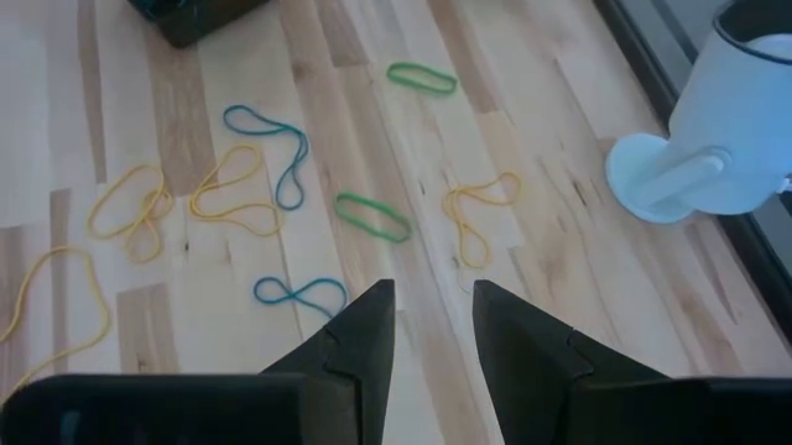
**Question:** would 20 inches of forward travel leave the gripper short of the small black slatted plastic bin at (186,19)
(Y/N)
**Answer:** N

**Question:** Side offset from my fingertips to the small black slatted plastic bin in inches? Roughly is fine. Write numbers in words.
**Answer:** eight inches left

